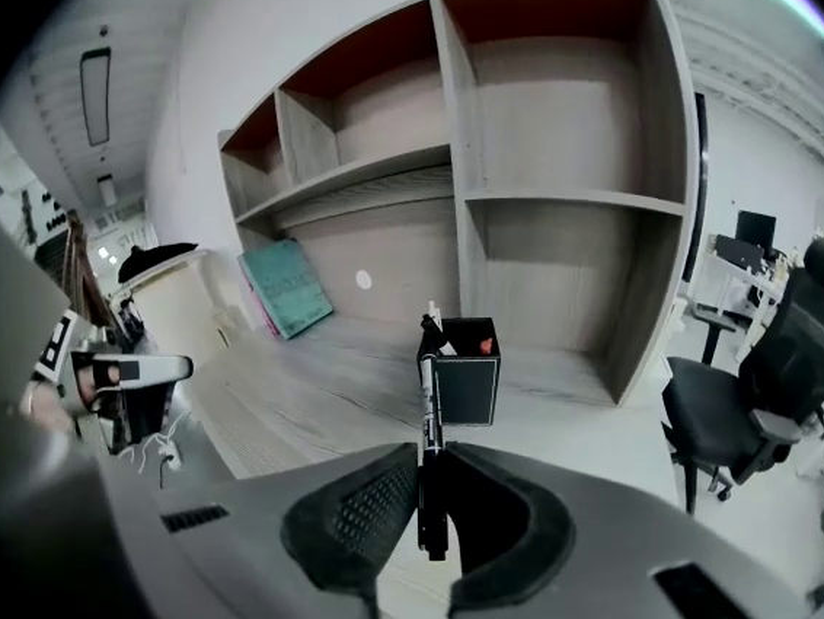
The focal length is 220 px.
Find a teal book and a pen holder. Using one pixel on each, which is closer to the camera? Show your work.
Teal book: pixel (277, 270), depth ≈ 50.4 cm
Pen holder: pixel (469, 376), depth ≈ 23.0 cm
Compare the depths: 23.0 < 50.4
Closer to the camera: pen holder
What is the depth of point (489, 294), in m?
0.407
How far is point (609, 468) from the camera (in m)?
0.196
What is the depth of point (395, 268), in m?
0.470
